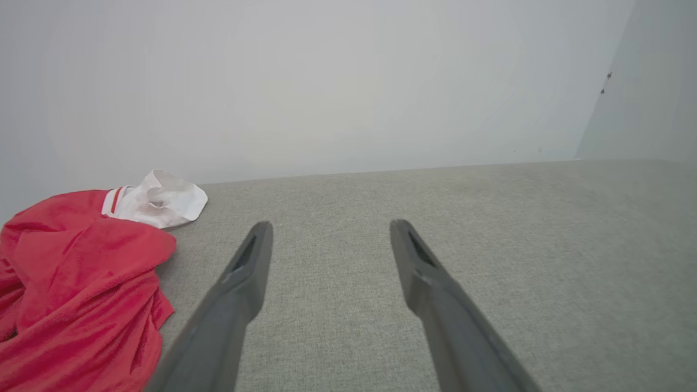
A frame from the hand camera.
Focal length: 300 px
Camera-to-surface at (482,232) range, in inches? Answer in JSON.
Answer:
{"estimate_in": 13.0}
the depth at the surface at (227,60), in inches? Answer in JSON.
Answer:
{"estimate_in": 20.7}
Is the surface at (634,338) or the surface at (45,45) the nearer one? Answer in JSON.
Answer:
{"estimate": "surface at (634,338)"}
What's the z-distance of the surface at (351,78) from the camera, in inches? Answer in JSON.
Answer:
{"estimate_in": 23.0}
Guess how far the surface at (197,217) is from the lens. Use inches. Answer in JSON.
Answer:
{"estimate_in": 14.3}
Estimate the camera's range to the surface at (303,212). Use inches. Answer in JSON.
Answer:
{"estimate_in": 14.5}
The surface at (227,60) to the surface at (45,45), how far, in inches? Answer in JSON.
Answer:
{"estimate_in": 12.3}
